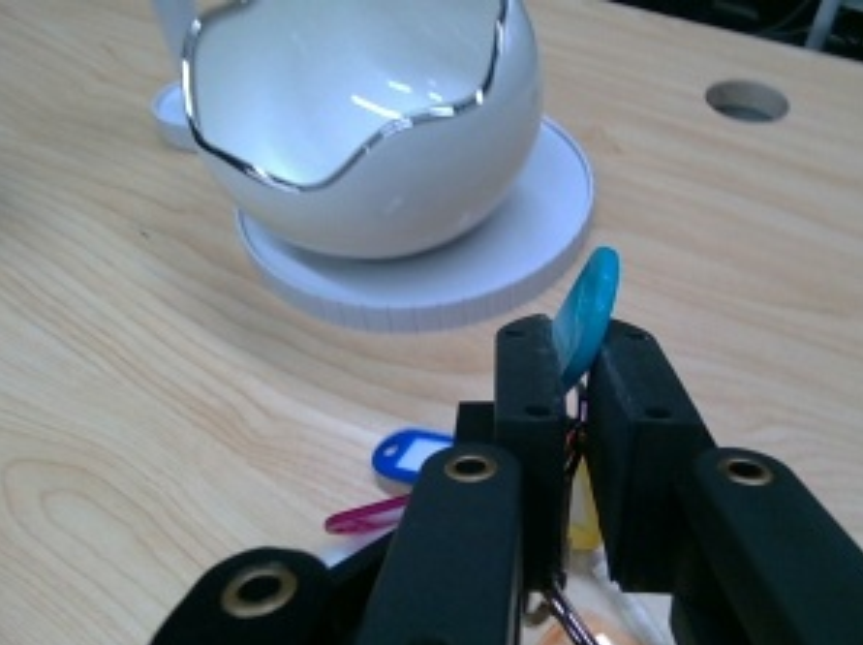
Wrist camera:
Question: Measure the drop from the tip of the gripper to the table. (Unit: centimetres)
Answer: ~10.7 cm.

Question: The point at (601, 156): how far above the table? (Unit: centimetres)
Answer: ~0.0 cm.

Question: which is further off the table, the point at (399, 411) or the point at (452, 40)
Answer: The point at (452, 40).

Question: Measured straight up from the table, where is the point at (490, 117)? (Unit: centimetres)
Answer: ~8.3 cm.

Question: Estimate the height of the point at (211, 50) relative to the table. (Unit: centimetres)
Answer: ~8.0 cm.

